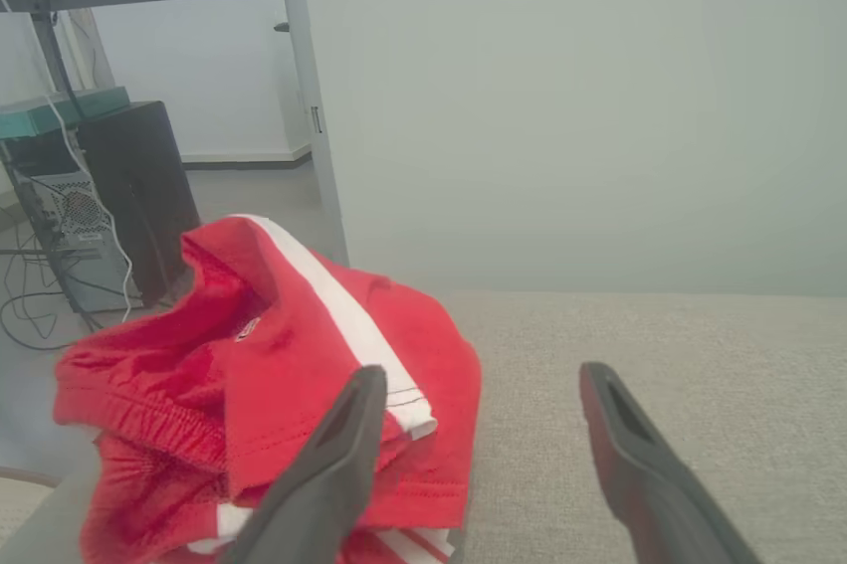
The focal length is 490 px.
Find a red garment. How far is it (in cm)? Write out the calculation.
Pixel: (206, 382)
Endpoints: (59, 385), (473, 434)
Size in the image = √((473 - 59)² + (434 - 385)²) = 417 px
Real size ≈ 17.6 cm
Distance from the camera = focal length × real size / size in the image = 490 × 17.6 / 417 = 20.7 cm
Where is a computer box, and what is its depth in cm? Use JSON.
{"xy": [38, 173], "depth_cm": 113.3}
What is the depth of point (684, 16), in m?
0.570
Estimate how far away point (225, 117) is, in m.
2.927
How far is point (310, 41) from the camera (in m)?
0.630
